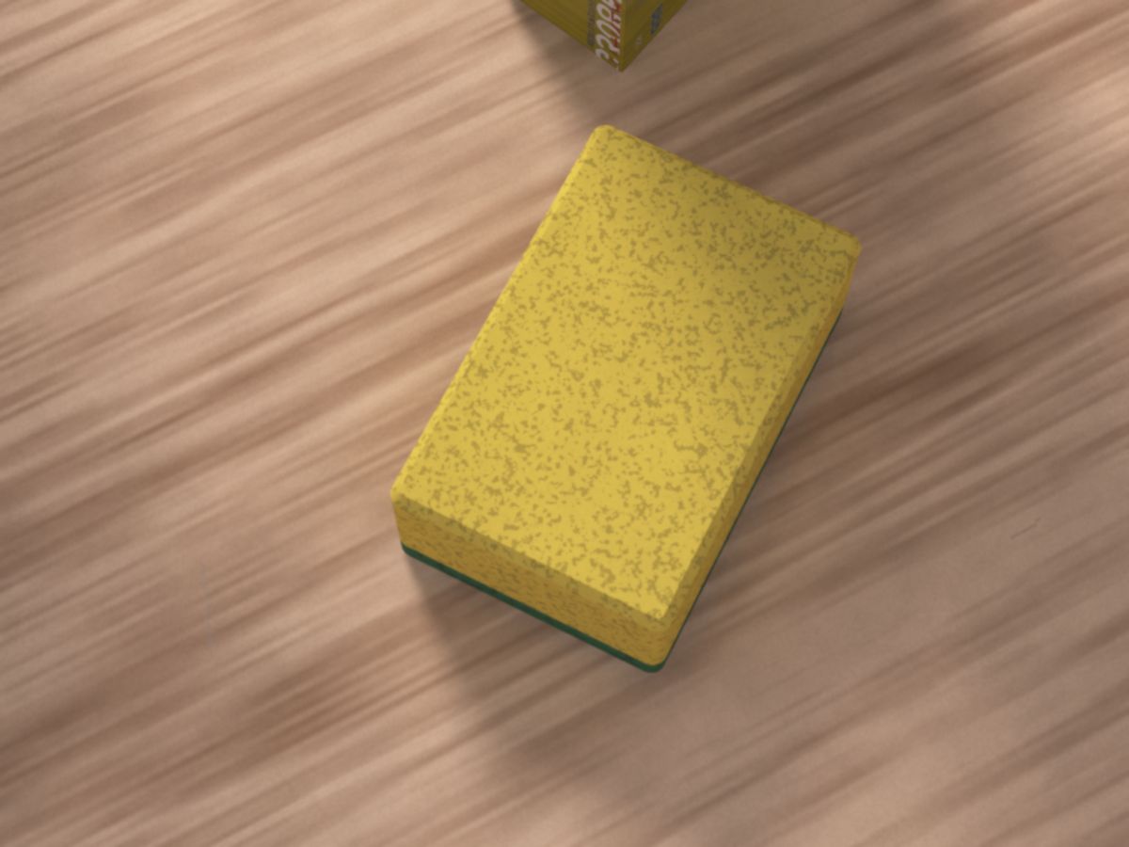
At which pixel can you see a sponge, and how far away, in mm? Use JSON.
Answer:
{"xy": [624, 396], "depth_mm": 457}

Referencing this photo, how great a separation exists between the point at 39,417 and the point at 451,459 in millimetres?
103

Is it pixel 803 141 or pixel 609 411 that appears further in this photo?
pixel 803 141

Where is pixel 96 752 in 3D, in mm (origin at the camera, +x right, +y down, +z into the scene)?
(-98, 69, 467)

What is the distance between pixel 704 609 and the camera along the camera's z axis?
0.479 meters

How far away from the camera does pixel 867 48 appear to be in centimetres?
52.8

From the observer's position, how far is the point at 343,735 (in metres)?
0.469

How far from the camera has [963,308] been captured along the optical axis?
19.85 inches

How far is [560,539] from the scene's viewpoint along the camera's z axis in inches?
17.57

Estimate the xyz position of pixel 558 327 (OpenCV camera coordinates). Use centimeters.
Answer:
(-0.1, -2.0, 46.3)

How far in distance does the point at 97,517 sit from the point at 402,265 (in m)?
0.089

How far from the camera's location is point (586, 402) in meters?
0.457

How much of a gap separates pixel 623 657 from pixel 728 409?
0.058m

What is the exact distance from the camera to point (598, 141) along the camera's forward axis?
478 mm

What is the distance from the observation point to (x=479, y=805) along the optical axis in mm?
464

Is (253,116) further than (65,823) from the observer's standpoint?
Yes

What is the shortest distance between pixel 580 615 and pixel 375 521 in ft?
0.182
